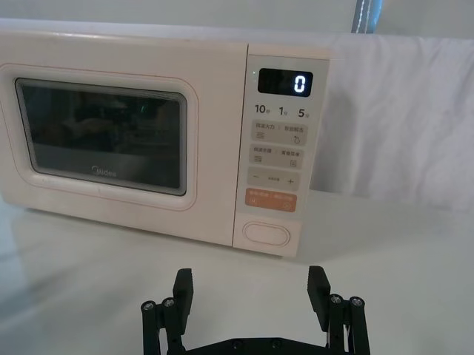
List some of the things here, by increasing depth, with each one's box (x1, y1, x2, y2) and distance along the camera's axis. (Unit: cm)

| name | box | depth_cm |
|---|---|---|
| pink microwave oven | [0, 19, 330, 256] | 32.6 |
| white cloth curtain | [311, 35, 474, 211] | 59.7 |

